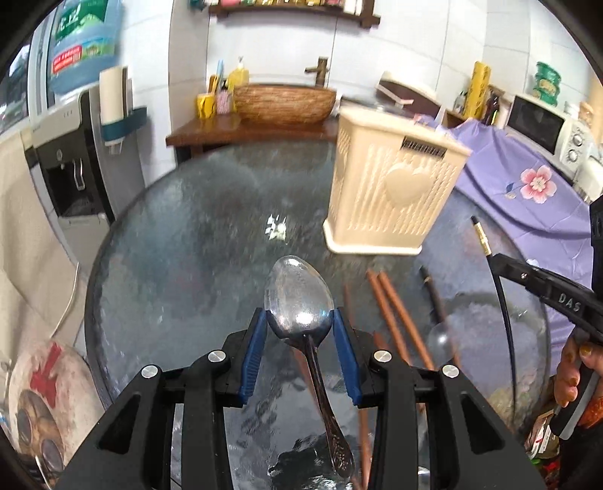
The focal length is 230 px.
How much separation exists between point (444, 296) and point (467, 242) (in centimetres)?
16.6

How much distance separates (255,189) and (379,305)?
269 millimetres

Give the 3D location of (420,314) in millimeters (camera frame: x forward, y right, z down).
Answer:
(223, 130, 66)

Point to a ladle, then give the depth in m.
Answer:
[439, 332], 0.206 m

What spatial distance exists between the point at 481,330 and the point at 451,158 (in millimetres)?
204

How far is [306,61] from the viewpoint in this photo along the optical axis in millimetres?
809

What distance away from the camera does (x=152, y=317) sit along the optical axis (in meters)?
0.188

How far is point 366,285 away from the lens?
24.6 cm

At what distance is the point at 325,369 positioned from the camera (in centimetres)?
17.6

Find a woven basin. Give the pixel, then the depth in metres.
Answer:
(283, 104), 0.613 metres

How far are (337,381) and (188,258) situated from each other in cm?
20.7

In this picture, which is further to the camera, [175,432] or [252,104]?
[252,104]

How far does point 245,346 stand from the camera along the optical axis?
8.4 cm

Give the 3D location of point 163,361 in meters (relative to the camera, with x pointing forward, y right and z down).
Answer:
(0.160, -0.120, 0.094)

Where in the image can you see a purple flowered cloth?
(528, 181)

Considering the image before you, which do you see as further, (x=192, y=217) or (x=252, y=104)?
(x=252, y=104)

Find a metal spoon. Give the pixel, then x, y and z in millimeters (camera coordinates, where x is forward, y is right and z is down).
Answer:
[300,298], at (120, -1, 24)

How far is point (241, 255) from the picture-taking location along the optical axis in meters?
0.261

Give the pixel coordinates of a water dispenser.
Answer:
[72, 166]

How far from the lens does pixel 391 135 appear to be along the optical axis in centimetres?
17.7

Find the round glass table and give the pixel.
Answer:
(196,241)

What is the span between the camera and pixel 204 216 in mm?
309

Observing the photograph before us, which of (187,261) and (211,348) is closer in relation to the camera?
(211,348)
